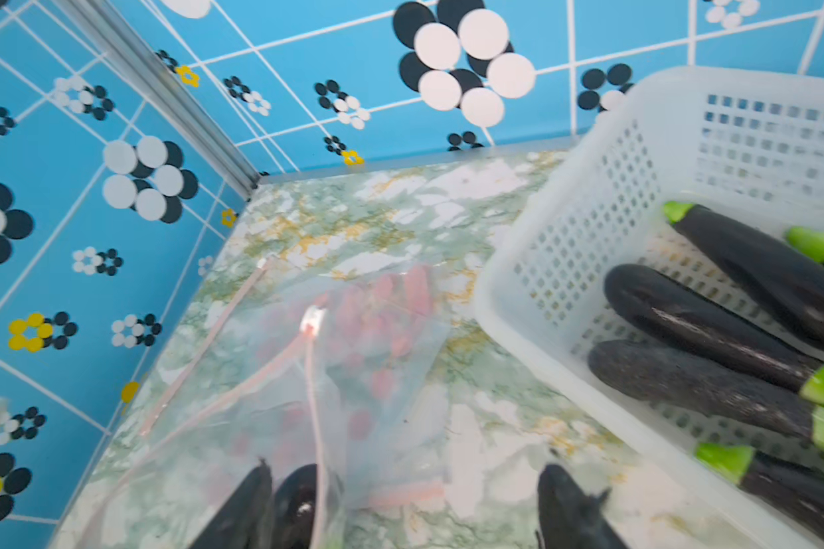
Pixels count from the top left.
What is the current distance between the fingertips and the eggplant at (x=799, y=291)? Reply in plain English.
Straight-line range from the fingertips to the eggplant at (x=799, y=291): 13.3 inches.

